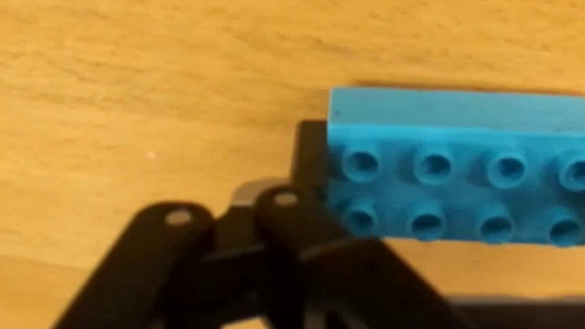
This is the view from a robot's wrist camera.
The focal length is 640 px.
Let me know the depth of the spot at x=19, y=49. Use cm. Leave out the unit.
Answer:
17.1
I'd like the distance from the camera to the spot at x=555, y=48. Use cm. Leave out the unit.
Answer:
15.1
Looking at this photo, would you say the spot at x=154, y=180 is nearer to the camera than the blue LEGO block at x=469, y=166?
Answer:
no
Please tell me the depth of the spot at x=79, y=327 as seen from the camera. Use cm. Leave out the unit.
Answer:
9.0
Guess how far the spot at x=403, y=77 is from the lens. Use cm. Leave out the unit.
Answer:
16.1
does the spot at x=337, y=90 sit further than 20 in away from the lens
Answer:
no
